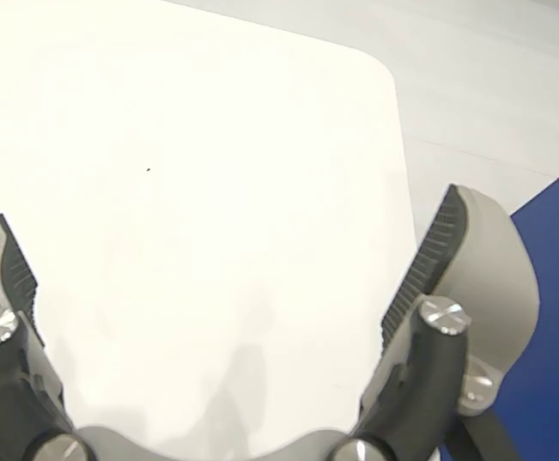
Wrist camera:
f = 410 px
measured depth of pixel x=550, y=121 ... 181.4 cm
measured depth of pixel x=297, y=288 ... 31.4 cm
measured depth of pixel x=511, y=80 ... 191.3 cm
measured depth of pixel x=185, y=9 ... 46.3 cm
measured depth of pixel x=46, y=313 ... 24.8 cm
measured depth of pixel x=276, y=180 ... 36.4 cm
